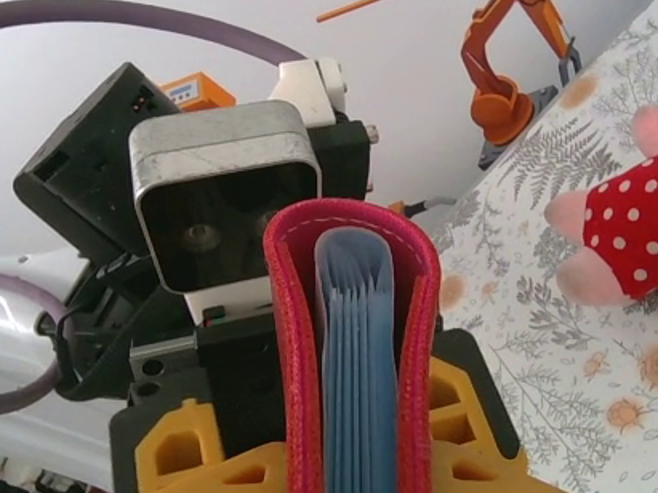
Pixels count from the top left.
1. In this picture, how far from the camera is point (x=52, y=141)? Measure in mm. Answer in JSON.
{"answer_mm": 231}
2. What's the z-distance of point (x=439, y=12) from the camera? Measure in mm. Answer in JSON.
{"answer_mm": 665}
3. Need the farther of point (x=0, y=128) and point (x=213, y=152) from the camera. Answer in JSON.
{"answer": "point (x=0, y=128)"}
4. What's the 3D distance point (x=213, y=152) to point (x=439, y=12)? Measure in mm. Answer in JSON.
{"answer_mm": 588}
